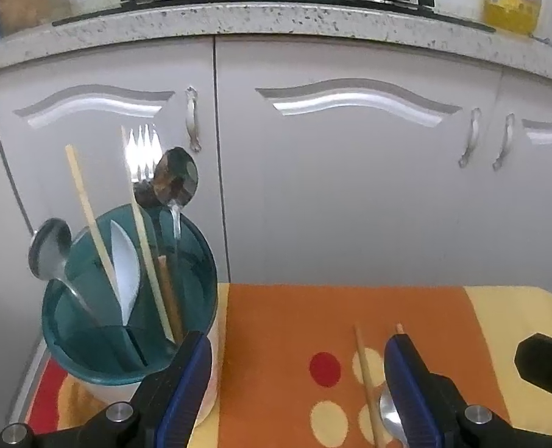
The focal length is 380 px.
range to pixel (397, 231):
0.685 meters
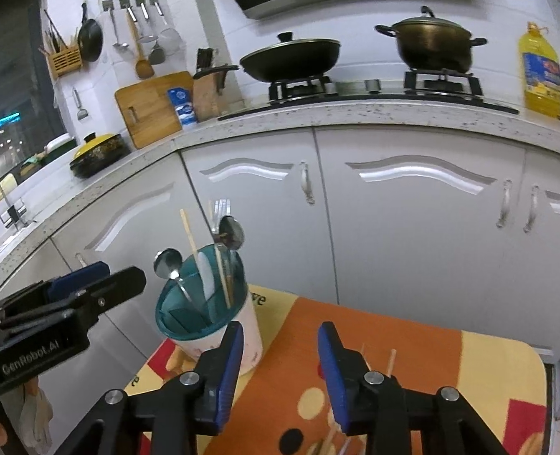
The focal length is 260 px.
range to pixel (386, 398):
0.061 meters
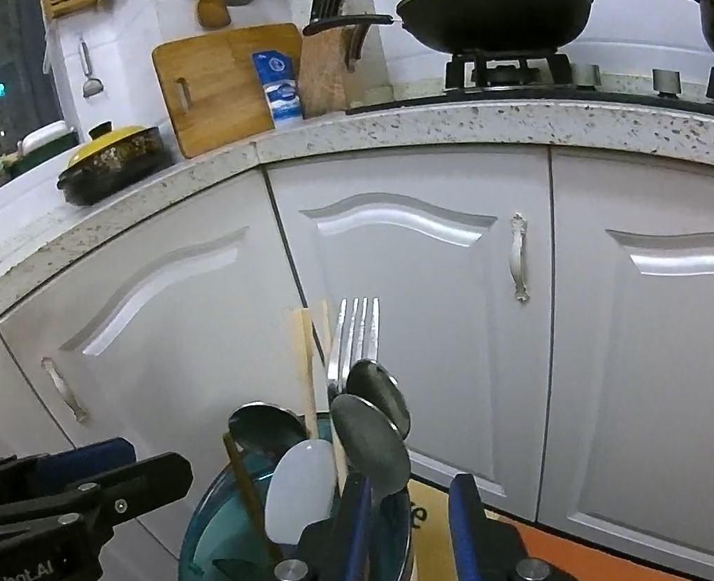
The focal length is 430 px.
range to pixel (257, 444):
0.197 meters
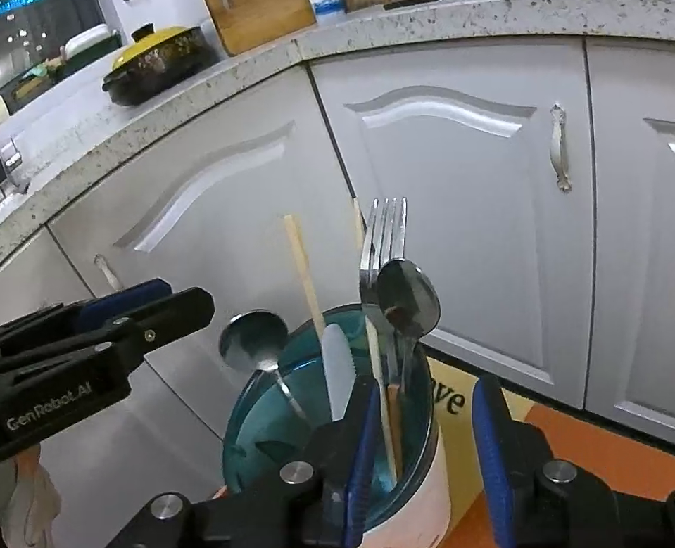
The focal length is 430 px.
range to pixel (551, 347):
0.658 meters
